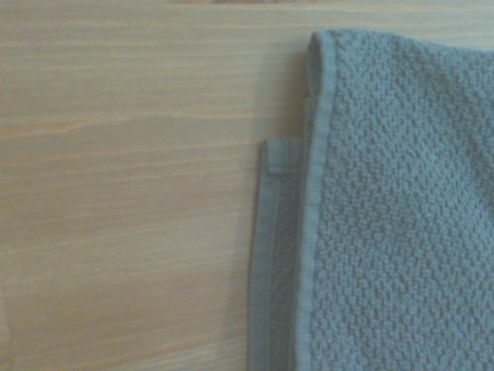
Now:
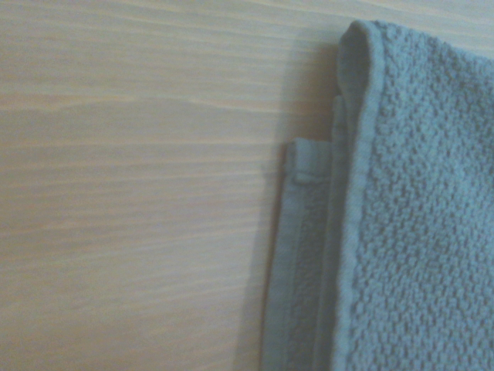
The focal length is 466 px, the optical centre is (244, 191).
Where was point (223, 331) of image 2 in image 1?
[213, 296]
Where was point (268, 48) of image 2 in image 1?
[241, 64]
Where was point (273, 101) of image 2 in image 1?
[248, 108]
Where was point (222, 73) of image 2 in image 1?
[201, 90]
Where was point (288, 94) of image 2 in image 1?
[261, 100]
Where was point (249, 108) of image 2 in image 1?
[227, 116]
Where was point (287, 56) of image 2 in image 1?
[258, 68]
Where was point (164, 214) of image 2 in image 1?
[159, 206]
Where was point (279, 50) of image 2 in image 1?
[250, 65]
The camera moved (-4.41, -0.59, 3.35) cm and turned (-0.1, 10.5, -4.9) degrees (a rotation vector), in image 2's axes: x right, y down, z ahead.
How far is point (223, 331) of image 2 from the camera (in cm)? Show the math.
Match in image 1: (213, 296)
Lens distortion: small
With the camera's turn undone = (213, 296) rotated by (0.1, -10.5, 4.9) degrees = (116, 292)
Parallax in x = 116 − 223 = -107 px
Pixels from centre = 116 − 244 = -128 px
Depth = (focal length × move right − pixels from centre × move ahead) ÷ parallax = (466 × (-4.41) − (-128) × 3.35) ÷ (-107) = (-2055.06 − (-428.8)) ÷ (-107) = -1626.26 ÷ (-107) = 15.2 cm
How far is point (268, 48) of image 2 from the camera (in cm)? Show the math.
Match in image 1: (241, 64)
Lens distortion: small
With the camera's turn undone = (241, 64) rotated by (0.1, -10.5, 4.9) degrees = (166, 58)
Parallax in x = 166 − 268 = -102 px
Pixels from centre = 166 − 244 = -78 px
Depth = (focal length × move right − pixels from centre × move ahead) ÷ parallax = (466 × (-4.41) − (-78) × 3.35) ÷ (-102) = (-2055.06 − (-261.3)) ÷ (-102) = -1793.76 ÷ (-102) = 17.6 cm
